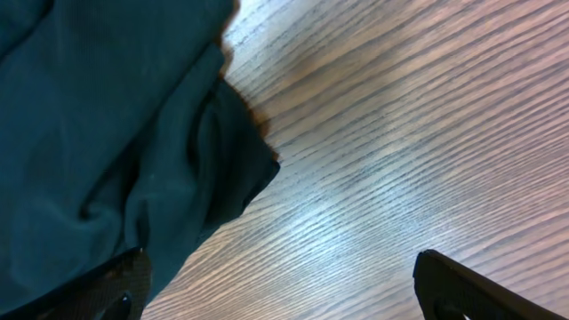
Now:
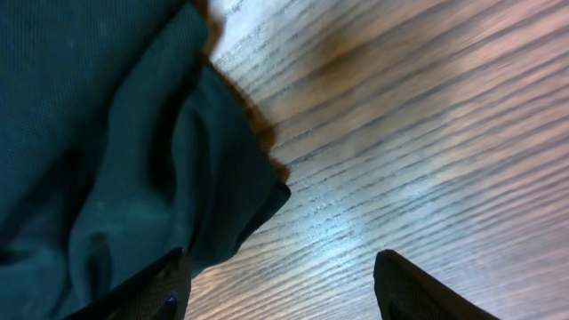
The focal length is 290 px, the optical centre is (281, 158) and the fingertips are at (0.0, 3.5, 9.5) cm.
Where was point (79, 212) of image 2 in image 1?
[134, 184]
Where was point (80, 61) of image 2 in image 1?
[148, 82]
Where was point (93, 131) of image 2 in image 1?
[147, 126]
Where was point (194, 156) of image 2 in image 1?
[213, 143]
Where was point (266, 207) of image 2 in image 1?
[263, 179]
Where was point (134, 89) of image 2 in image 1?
[178, 99]
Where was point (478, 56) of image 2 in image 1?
[398, 72]
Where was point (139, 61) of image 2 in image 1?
[182, 81]
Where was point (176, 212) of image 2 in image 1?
[200, 184]
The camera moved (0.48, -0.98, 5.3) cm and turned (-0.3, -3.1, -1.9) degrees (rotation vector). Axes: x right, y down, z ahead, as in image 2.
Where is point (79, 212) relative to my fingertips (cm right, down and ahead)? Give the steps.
In image 1: (134, 184)
Lens distortion: small
Corrected for the turn = (134, 184) rotated by (0.3, 3.1, 1.9) degrees = (153, 177)
Disparity in x = 153 - 79 = 74 px
Pixels from centre = 153 - 281 = -128 px
Depth = (focal length × move right - pixels from centre × move ahead) / disparity = (290 × 0.48 - (-128) × 5.3) / 74 = (139.2 - (-678.4)) / 74 = 817.6 / 74 = 11.0 cm
Right of the camera = (x - centre x) × depth / focal length = (79 - 281) × 11.0 / 290 = -7.7 cm
Down from the camera = (y - centre y) × depth / focal length = (212 - 158) × 11.0 / 290 = 2.0 cm
From the fingertips = (right, down, depth) - fingertips = (-7.7, 2.0, 11.0) - (0.0, 3.5, 9.5) = (-7.7, -1.5, 1.5) cm
Between the fingers? no
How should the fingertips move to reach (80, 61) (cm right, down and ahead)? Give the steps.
In image 1: (148, 82)
Lens distortion: small
Corrected for the turn = (148, 82) rotated by (0.3, 3.1, 1.9) degrees = (169, 78)
Disparity in x = 169 - 80 = 89 px
Pixels from centre = 169 - 281 = -112 px
Depth = (focal length × move right - pixels from centre × move ahead) / disparity = (290 × 0.48 - (-112) × 5.3) / 89 = (139.2 - (-593.6)) / 89 = 732.8 / 89 = 8.2 cm
Right of the camera = (x - centre x) × depth / focal length = (80 - 281) × 8.2 / 290 = -5.7 cm
Down from the camera = (y - centre y) × depth / focal length = (61 - 158) × 8.2 / 290 = -2.7 cm
From the fingertips = (right, down, depth) - fingertips = (-5.7, -2.7, 8.2) - (0.0, 3.5, 9.5) = (-5.7, -6.2, -1.3) cm
Between the fingers? no
